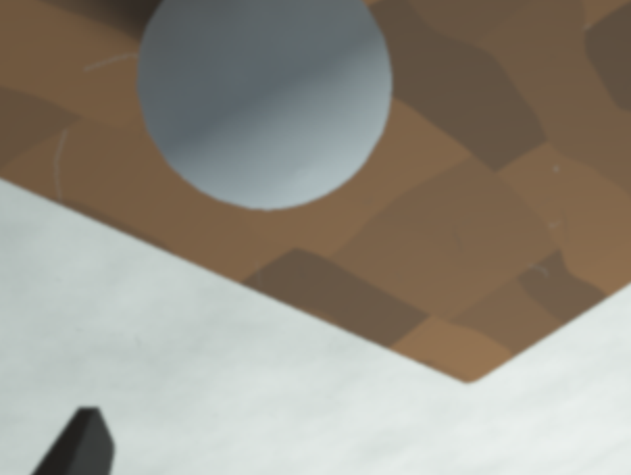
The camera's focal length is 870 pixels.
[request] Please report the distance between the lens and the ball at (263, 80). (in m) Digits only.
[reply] 0.20
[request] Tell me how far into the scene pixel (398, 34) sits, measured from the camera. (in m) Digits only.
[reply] 0.28
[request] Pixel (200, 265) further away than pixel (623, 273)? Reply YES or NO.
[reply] NO.
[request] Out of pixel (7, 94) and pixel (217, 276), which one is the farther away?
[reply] pixel (217, 276)
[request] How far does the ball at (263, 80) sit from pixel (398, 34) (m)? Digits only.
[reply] 0.09
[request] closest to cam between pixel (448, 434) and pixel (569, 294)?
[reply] pixel (569, 294)
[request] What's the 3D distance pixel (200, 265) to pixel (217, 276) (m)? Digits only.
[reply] 0.01
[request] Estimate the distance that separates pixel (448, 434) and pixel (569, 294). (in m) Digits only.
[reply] 0.15
